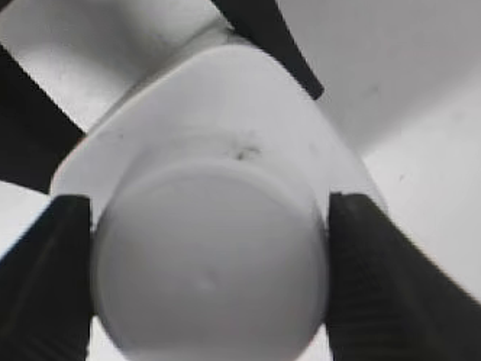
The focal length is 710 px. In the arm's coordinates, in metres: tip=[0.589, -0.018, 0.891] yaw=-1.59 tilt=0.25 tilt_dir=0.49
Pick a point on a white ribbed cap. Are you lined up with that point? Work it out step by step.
White ribbed cap: at (206, 276)
Spot straight below the gripper: (212, 249)
Error right in the picture ≈ 0.001 m
Error up in the picture ≈ 0.002 m
Picture right, in the arm's axes = (cos(yaw), sin(yaw)) = (cos(-1.59), sin(-1.59)) = (-0.019, -1.000)
Picture up, in the arm's axes = (-sin(yaw), cos(yaw)) = (1.000, -0.019)
Move = error right × picture right + error up × picture up = 0.001 × (-0.019, -1.000) + 0.002 × (1.000, -0.019) = (0.002, -0.001) m
New position = tip + move = (0.589, -0.018) + (0.002, -0.001) = (0.591, -0.019) m
Length of the move = √(0.002² + (-0.001)²) = 0.002 m
Lined up (within 0.02 m)? 0.002 < 0.02, so yes
